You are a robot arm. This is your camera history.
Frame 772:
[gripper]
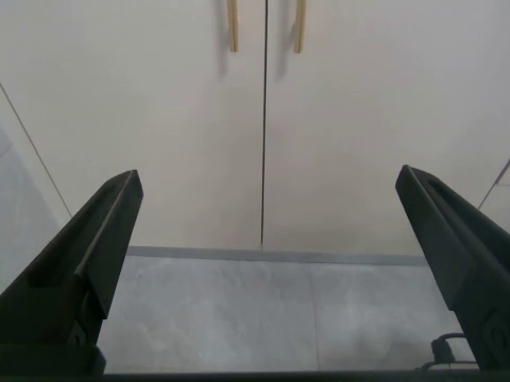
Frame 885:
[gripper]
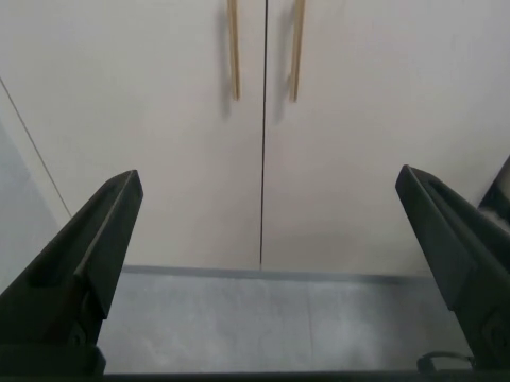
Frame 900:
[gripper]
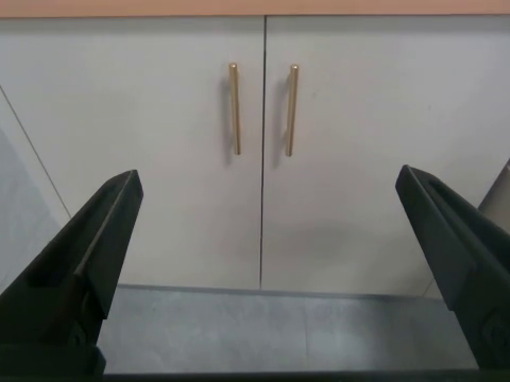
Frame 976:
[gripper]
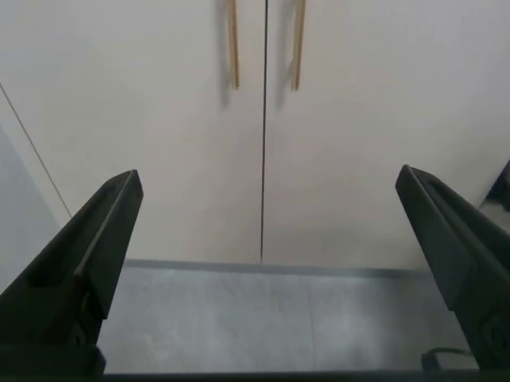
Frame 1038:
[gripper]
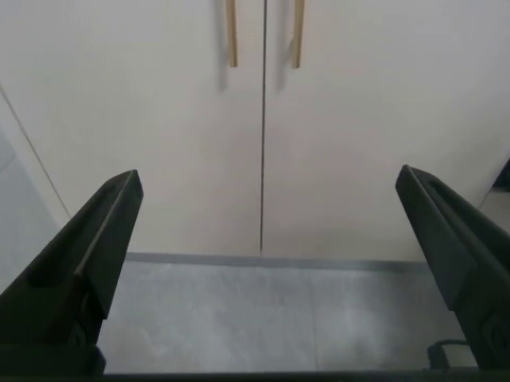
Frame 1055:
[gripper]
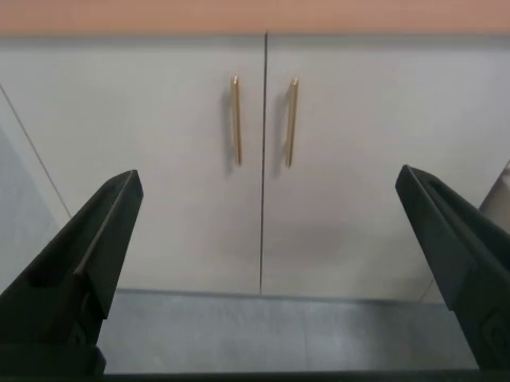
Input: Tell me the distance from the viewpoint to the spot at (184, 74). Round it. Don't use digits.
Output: Forty-five centimetres
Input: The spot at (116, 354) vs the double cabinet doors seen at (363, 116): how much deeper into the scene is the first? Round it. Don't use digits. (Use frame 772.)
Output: Sixteen centimetres
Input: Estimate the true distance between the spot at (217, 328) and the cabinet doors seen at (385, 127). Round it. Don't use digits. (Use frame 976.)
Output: Fifty-four centimetres
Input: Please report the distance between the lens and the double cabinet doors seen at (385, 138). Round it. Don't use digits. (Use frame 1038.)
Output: Fifty-three centimetres
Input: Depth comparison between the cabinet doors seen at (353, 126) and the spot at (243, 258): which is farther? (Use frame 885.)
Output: The spot at (243, 258)
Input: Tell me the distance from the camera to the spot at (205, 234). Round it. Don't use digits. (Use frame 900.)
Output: Sixty-eight centimetres
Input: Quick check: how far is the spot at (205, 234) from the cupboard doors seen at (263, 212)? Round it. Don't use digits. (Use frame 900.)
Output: Thirteen centimetres
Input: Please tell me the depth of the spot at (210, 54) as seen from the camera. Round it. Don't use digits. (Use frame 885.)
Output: Forty-four centimetres
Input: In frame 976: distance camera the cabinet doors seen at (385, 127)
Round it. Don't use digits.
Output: Fifty-one centimetres
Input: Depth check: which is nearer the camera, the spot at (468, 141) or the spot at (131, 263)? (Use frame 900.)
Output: The spot at (468, 141)
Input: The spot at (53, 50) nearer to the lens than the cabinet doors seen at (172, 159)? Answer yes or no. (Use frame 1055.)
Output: Yes
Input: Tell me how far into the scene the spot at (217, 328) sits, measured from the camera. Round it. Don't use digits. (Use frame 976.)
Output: Seventy-six centimetres
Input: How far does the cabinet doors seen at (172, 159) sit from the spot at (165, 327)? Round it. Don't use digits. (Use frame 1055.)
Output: Fifty-four centimetres
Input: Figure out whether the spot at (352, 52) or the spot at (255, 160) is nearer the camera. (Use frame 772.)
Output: The spot at (352, 52)
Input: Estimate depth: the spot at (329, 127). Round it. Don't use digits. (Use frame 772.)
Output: Fifty-two centimetres
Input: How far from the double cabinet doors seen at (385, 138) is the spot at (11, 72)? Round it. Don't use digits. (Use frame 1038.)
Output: Fifty-four centimetres
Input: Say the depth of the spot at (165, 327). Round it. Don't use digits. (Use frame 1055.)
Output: Eighty-nine centimetres
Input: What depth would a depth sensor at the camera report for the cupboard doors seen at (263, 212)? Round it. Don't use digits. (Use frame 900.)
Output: Sixty-four centimetres
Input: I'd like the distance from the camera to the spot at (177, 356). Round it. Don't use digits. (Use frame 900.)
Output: Eighty-two centimetres
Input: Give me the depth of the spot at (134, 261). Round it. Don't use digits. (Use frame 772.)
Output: Eighty-two centimetres
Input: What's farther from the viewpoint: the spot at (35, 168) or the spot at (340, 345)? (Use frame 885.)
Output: The spot at (340, 345)
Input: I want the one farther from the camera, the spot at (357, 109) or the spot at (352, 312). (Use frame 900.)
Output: The spot at (352, 312)
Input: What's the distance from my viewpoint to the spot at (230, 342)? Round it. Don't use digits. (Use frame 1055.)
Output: Eighty-seven centimetres
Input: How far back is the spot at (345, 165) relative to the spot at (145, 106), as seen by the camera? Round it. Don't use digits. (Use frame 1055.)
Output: Eight centimetres
